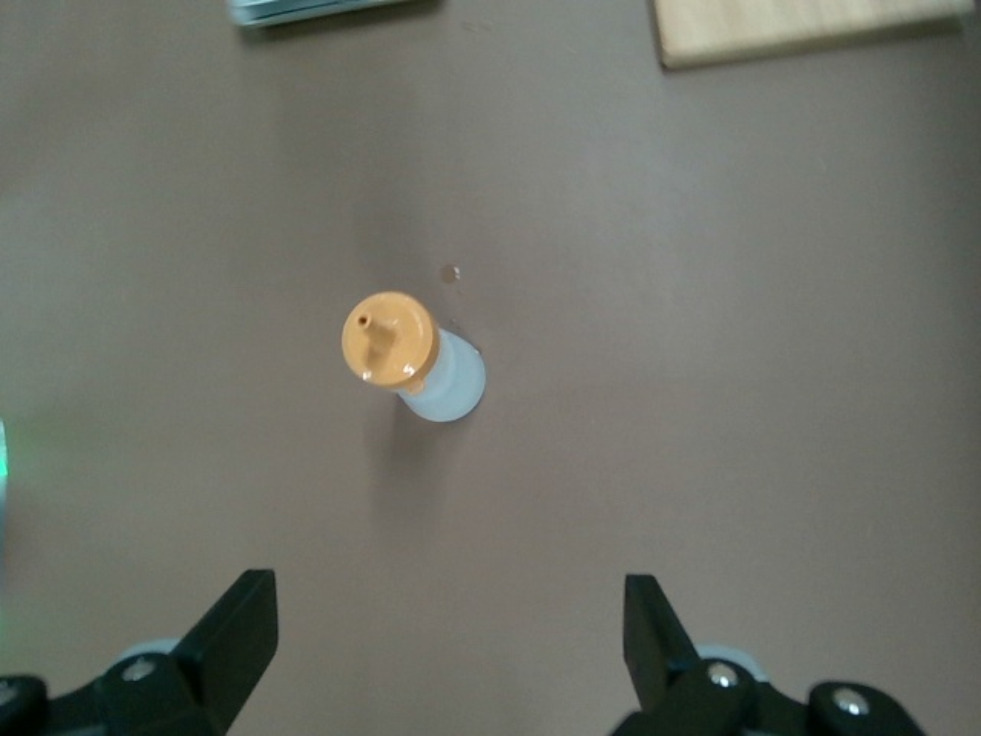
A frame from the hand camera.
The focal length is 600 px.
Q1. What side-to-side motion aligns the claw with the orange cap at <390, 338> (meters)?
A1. 0.044 to the left

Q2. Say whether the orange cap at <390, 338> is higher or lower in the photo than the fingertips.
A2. higher

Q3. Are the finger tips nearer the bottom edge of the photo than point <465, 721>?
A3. no

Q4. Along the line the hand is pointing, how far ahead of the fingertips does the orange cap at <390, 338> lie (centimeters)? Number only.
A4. 16.7

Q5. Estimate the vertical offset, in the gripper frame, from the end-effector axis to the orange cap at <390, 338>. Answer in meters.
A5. 0.059 up

